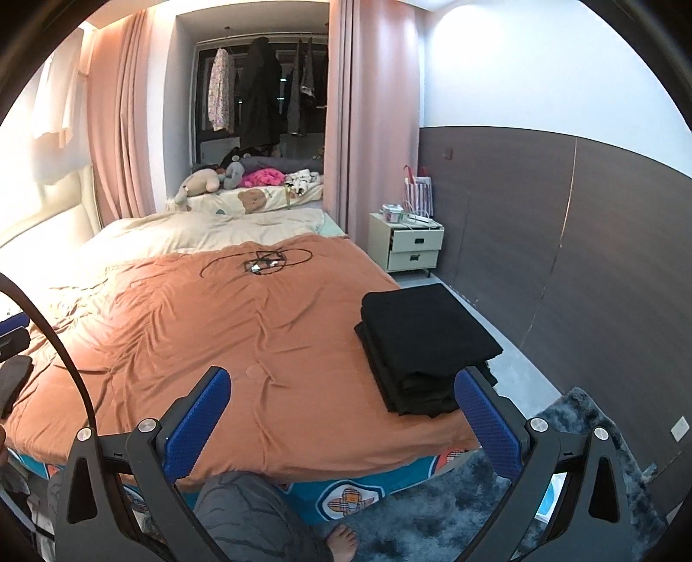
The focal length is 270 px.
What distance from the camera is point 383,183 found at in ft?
6.01

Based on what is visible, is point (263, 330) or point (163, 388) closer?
point (163, 388)

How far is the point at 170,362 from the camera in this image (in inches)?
18.77

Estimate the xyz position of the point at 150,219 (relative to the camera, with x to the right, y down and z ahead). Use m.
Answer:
(-1.034, -0.391, 1.151)

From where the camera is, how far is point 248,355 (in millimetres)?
517

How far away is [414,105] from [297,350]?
78.28 inches

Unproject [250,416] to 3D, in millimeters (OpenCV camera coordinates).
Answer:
(-147, 202, 385)

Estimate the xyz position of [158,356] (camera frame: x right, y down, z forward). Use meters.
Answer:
(-0.412, 0.148, 0.492)

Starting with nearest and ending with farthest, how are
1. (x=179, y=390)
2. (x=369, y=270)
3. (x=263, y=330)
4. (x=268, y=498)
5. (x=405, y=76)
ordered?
(x=268, y=498) < (x=179, y=390) < (x=263, y=330) < (x=369, y=270) < (x=405, y=76)

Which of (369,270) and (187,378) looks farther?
(369,270)

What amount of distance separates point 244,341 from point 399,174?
5.764ft

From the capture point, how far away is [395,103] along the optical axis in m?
1.59

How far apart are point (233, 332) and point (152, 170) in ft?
4.36

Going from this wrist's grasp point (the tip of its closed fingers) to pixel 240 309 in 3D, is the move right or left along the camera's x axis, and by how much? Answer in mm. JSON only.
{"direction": "left", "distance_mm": 261}

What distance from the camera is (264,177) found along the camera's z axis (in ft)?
5.44

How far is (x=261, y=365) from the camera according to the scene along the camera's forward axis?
49.0cm

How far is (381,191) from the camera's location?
186.0 cm

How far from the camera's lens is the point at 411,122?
1685 millimetres

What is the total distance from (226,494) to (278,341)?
345 millimetres

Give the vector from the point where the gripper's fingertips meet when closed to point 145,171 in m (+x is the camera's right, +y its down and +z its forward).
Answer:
(-1.158, -0.746, 1.029)

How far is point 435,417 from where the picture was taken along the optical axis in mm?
382

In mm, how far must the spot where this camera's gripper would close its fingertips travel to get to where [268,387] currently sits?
367

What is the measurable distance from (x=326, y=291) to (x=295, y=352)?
0.822 feet

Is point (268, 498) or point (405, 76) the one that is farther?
point (405, 76)

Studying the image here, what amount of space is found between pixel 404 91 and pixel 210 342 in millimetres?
2061

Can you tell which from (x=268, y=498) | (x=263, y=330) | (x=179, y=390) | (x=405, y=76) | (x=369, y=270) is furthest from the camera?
(x=405, y=76)

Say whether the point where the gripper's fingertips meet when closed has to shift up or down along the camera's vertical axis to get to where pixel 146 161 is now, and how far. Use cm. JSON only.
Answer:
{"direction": "up", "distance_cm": 80.6}
